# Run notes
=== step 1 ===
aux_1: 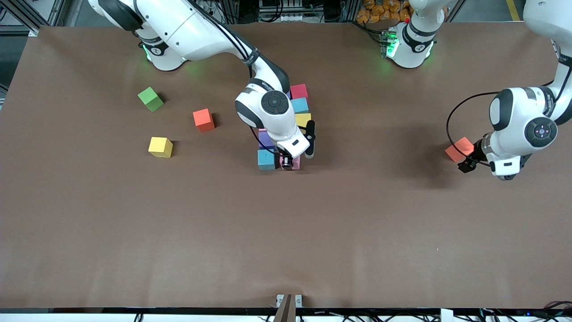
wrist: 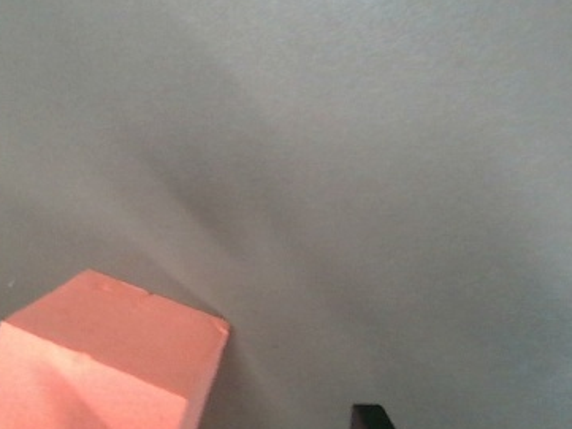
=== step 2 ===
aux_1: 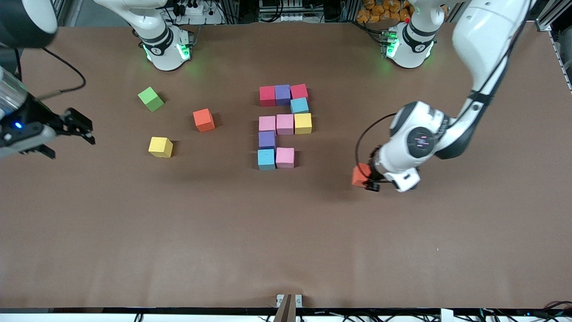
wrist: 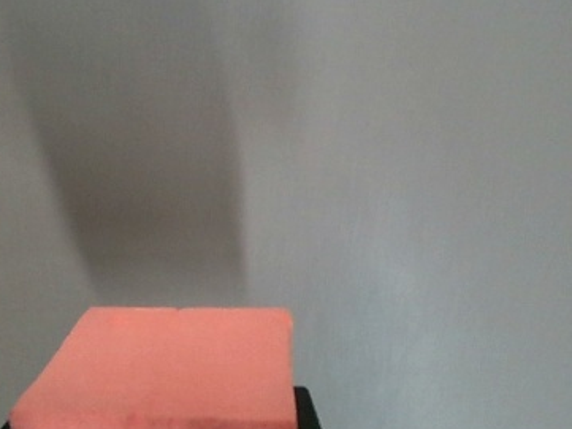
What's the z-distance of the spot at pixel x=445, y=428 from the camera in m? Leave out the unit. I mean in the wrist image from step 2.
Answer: 0.275
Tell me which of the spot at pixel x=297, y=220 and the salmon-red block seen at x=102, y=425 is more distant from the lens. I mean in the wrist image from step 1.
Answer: spot at pixel x=297, y=220
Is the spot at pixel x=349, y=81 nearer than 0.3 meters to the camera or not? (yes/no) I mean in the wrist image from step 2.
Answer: yes
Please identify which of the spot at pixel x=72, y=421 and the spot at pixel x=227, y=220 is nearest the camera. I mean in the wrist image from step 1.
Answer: spot at pixel x=72, y=421
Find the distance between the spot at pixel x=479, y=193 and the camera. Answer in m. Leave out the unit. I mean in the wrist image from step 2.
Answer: 0.247
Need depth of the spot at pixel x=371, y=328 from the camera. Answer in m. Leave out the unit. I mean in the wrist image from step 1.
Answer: 0.223
